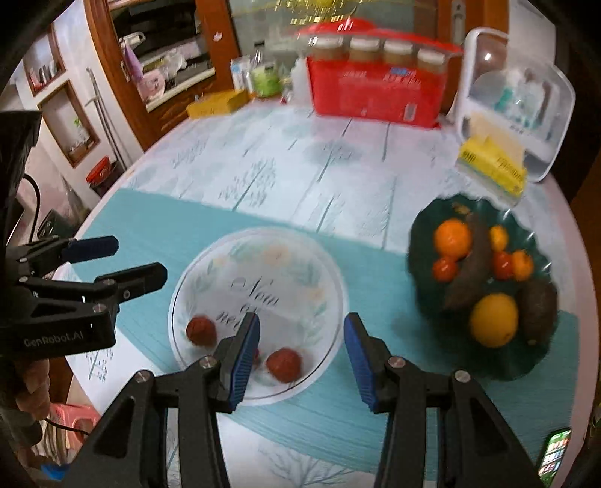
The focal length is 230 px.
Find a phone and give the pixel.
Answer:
(556, 454)

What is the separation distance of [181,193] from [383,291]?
0.353m

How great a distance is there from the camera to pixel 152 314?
0.235m

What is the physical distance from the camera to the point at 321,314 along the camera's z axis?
21.8cm

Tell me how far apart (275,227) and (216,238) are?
80 millimetres

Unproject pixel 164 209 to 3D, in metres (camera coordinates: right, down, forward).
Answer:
(-0.233, -0.083, 0.337)

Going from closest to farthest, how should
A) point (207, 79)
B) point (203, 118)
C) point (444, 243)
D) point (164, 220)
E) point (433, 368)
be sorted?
point (433, 368)
point (444, 243)
point (164, 220)
point (203, 118)
point (207, 79)

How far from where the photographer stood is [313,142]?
383 mm

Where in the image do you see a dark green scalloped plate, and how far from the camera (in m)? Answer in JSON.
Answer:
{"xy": [424, 225], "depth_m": 0.232}

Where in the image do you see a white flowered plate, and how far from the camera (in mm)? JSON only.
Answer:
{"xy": [263, 263], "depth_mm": 256}

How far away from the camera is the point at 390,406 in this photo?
0.062 meters

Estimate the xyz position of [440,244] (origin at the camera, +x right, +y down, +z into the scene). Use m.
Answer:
(0.149, -0.014, 0.214)

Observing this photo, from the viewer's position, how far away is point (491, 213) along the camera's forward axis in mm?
233

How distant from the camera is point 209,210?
0.316 metres

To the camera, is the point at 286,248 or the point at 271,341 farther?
the point at 286,248

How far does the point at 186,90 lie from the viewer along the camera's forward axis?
3.660ft

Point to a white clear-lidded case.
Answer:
(518, 101)

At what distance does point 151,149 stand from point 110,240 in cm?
53.5

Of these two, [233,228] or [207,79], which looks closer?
[233,228]

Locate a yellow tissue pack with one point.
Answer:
[492, 165]

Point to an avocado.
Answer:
(537, 308)

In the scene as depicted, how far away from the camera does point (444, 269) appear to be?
0.654 ft

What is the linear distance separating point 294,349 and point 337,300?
64 mm
